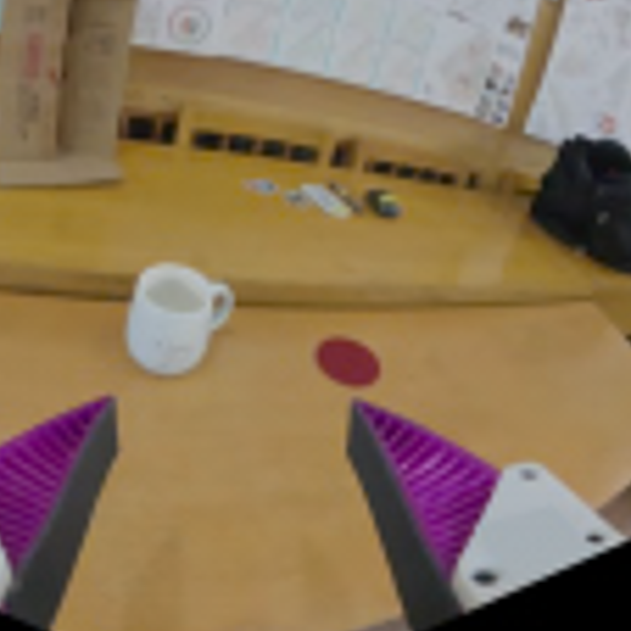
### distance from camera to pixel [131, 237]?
around 25 inches

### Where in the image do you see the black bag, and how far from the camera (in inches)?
[617, 203], 41 inches

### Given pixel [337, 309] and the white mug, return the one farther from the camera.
pixel [337, 309]

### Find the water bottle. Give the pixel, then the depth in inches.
not in this picture

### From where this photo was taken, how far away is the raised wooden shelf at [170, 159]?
around 34 inches

